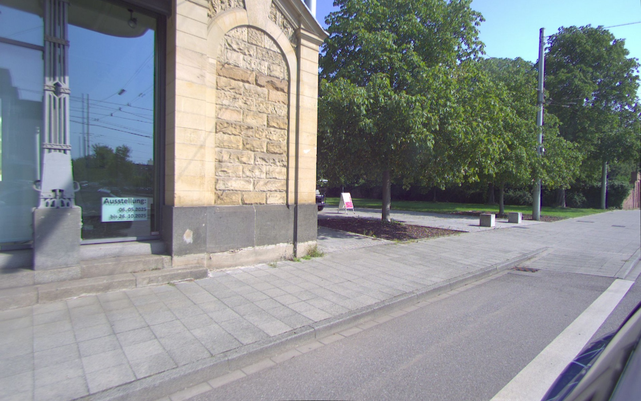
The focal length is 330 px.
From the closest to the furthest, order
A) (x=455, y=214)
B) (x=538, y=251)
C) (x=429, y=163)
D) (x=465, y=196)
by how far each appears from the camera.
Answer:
(x=538, y=251) < (x=429, y=163) < (x=455, y=214) < (x=465, y=196)

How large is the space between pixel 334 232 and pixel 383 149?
2727mm

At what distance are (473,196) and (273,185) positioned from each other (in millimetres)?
36515

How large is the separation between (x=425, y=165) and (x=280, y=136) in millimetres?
6786

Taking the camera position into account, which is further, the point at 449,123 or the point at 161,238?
the point at 449,123

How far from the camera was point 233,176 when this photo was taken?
5817 millimetres

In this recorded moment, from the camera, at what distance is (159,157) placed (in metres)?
5.57

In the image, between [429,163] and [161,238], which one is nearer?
[161,238]

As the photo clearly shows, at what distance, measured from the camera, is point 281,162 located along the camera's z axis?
647 cm

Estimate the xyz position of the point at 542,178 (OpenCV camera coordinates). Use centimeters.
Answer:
(1253, -97, 1840)

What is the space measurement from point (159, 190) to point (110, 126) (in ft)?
14.5

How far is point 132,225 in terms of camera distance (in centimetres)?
513

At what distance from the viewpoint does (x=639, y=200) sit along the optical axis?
116ft

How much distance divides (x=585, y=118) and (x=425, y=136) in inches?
970

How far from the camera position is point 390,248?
7944 mm

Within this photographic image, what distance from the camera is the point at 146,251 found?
5.04 meters

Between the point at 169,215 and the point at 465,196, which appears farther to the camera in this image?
the point at 465,196

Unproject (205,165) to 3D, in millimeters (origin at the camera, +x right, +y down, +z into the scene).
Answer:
(-1800, -482, 5382)

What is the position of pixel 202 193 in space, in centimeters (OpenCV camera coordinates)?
(-183, -4, 536)

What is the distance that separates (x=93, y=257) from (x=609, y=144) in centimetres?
3080

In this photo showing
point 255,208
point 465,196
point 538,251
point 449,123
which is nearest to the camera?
point 255,208

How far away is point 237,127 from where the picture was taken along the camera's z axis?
5.80 metres

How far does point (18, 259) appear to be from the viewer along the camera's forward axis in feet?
13.5
